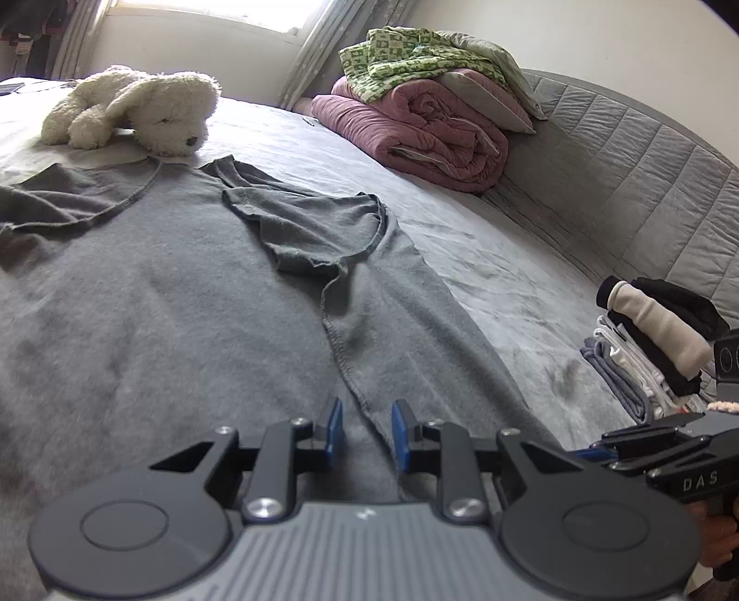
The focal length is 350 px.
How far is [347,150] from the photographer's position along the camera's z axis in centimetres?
81.9

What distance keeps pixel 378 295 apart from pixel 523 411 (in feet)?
0.428

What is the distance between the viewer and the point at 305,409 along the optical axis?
154 mm

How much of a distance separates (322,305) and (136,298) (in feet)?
0.384

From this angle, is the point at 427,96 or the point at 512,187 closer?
the point at 427,96

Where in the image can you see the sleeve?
[313, 226]

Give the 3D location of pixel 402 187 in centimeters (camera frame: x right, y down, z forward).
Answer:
(7.9, -29.0, 68.0)

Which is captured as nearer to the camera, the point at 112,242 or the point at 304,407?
the point at 304,407

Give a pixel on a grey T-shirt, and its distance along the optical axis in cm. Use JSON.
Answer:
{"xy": [184, 301], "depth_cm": 17.4}

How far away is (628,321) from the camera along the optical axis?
34.7 cm

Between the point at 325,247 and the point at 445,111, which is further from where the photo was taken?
the point at 445,111

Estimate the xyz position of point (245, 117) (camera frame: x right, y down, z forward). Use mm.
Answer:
(-325, -566, 774)

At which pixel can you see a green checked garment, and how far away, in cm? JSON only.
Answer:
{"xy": [406, 54], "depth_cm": 89.4}

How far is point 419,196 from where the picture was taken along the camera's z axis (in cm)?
68.5

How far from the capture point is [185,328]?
0.159m

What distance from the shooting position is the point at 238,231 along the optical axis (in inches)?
10.14

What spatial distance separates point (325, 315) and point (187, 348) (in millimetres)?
92

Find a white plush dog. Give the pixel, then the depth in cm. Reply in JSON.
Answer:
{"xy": [139, 108], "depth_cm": 29.7}

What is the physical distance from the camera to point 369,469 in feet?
0.463

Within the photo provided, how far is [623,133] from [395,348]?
1.164 m

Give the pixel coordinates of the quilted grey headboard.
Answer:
(647,161)

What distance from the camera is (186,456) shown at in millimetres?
77
